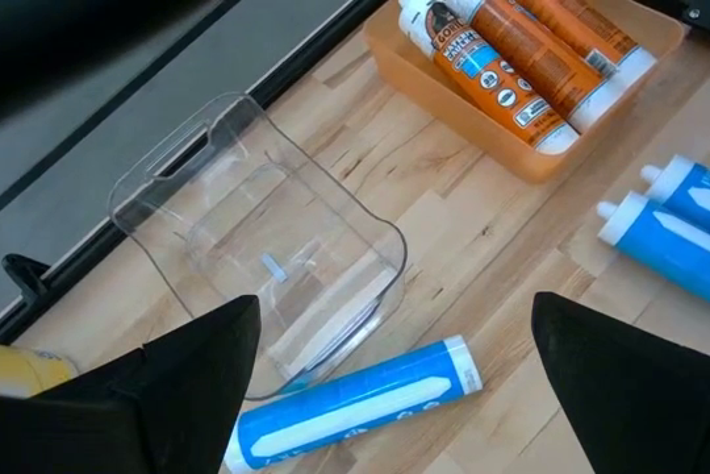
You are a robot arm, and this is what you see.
Out of the blue tube @ (x=424, y=379) and the white nozzle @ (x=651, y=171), which is farther from where the gripper's fingertips are? white nozzle
Need to move the gripper away from the orange tube @ (x=446, y=40) — which way sideways should it go? left
Which vertical image direction gets the gripper out of the way of the orange tube @ (x=446, y=40)? down
